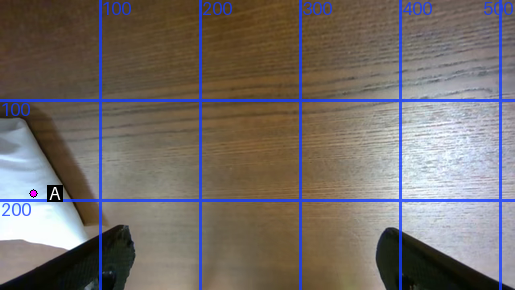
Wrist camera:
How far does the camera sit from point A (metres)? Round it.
0.25 m.
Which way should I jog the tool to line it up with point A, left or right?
Left.
